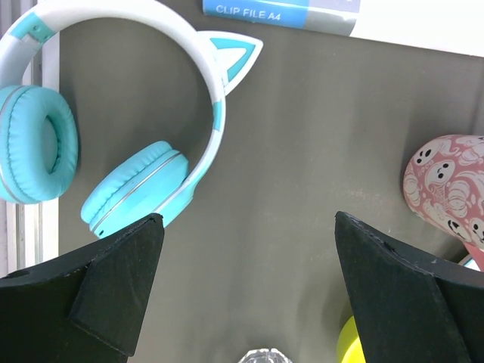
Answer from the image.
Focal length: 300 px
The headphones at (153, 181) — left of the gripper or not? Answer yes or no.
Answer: yes
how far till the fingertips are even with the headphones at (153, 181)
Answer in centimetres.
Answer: approximately 5.1 centimetres
